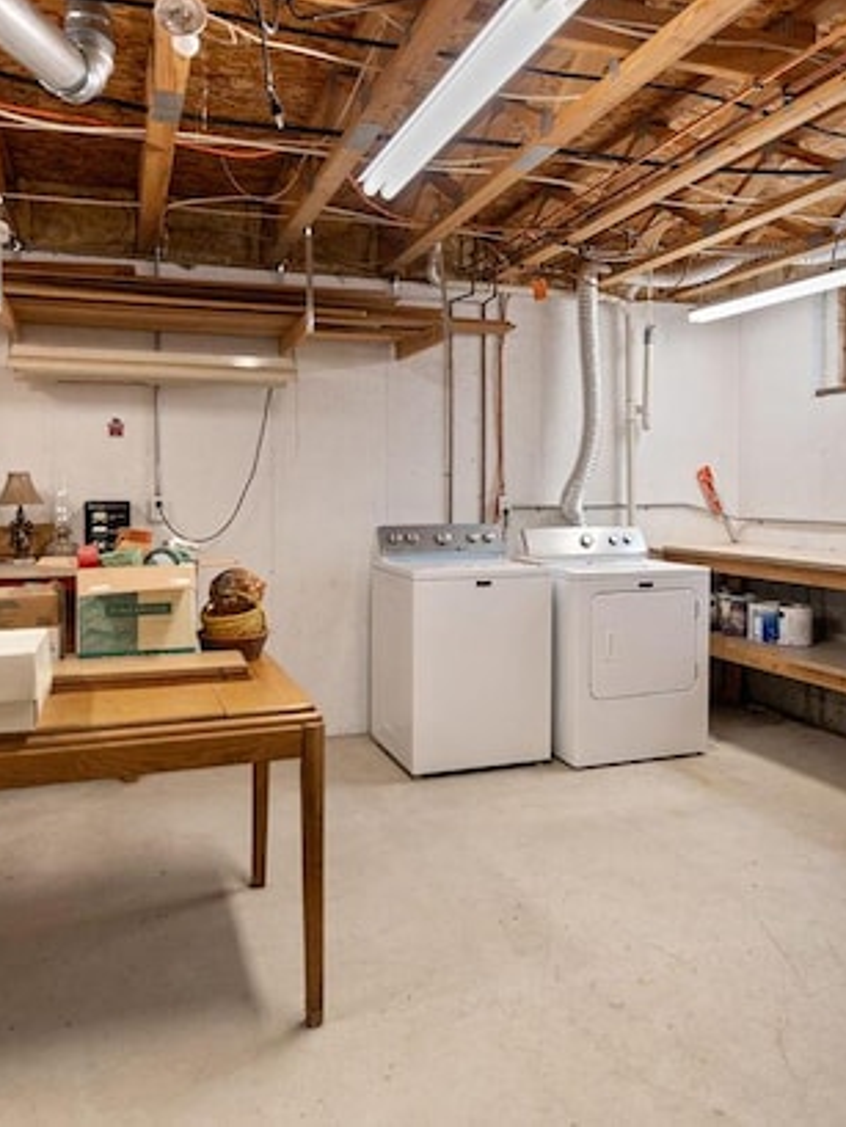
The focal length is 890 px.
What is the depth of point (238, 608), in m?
2.545
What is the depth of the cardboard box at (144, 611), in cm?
234.8
